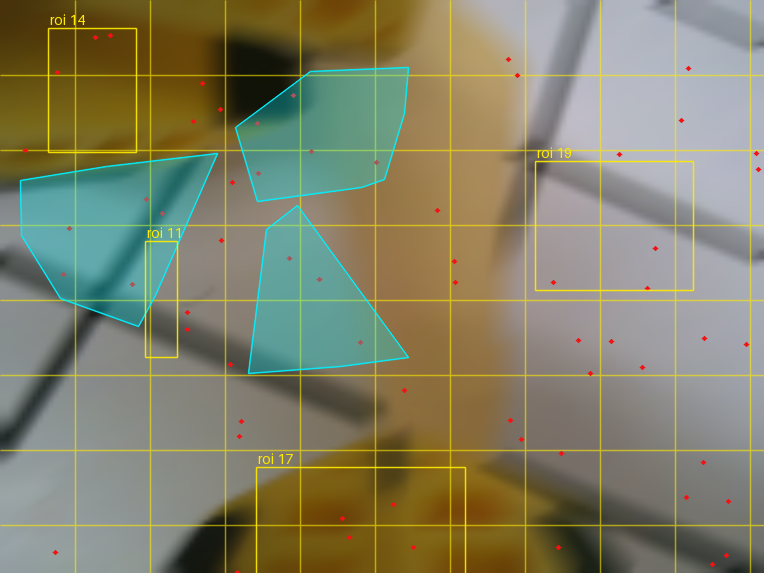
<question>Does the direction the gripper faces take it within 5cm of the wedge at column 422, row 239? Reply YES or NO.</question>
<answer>YES</answer>
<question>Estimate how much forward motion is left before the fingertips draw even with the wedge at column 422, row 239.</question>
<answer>That'd be 6.5cm.</answer>
